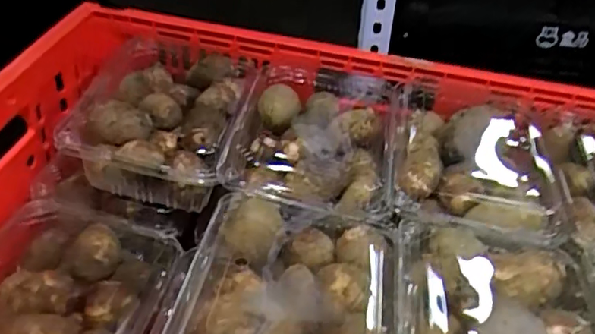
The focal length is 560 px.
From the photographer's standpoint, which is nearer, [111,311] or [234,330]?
[234,330]

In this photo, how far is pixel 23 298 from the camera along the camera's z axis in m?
0.39

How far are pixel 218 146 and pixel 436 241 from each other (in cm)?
17.0

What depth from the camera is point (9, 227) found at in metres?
0.44

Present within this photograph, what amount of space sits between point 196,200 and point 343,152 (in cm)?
12.4

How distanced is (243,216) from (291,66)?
0.20 metres

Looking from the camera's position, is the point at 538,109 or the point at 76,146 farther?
the point at 538,109

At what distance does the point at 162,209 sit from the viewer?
1.494 feet

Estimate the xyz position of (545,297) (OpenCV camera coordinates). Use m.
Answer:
(0.160, 0.084, 0.362)

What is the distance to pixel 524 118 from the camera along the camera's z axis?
50.5 centimetres

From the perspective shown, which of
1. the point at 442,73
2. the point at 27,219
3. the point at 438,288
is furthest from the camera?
the point at 442,73

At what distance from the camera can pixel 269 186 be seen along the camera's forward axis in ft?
1.32

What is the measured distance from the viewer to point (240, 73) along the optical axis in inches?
19.85

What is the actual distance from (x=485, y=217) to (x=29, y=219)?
1.148 ft

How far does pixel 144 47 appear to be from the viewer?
0.52m

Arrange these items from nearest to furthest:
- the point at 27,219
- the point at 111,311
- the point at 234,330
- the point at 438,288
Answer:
1. the point at 234,330
2. the point at 438,288
3. the point at 111,311
4. the point at 27,219

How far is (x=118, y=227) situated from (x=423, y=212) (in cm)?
23.7

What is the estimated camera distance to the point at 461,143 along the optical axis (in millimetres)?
446

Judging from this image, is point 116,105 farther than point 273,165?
Yes

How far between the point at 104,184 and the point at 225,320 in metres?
0.20

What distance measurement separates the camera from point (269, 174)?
0.41 m

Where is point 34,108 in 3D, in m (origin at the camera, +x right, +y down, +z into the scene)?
(-0.220, -0.049, 0.469)

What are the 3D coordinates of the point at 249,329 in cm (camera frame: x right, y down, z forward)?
(-2.6, 8.7, 30.0)
